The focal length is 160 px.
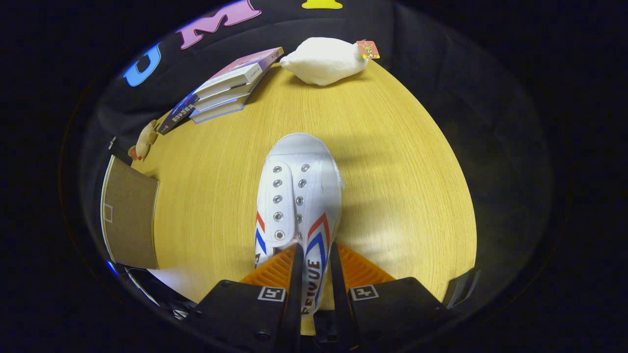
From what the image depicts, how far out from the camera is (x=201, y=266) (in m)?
0.16

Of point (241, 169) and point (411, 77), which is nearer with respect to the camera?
point (241, 169)

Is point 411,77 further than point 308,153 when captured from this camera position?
Yes

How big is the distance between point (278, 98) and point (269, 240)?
1.045 ft

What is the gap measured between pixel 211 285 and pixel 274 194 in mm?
198

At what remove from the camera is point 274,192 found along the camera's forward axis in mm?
149

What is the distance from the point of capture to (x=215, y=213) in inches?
7.86

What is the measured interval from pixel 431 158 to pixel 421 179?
0.147 ft

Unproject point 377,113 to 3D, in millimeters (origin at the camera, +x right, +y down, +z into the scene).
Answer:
(99, -135, 234)

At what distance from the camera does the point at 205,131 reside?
0.949ft

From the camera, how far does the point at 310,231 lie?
13.0 cm

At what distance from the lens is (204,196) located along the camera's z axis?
215 millimetres

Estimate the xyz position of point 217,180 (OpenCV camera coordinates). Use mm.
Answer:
(-164, -4, 224)

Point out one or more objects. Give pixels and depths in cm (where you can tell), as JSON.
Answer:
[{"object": "white canvas shoe", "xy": [298, 196], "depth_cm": 14.6}, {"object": "white plush toy", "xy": [327, 60]}, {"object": "brown cardboard storage box", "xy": [130, 218]}, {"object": "wooden table", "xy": [392, 161], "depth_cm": 19.0}]

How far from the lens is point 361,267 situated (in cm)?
9.8

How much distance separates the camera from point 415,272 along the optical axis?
0.405 feet

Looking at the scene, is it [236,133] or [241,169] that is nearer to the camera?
[241,169]

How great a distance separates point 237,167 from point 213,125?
0.18 metres
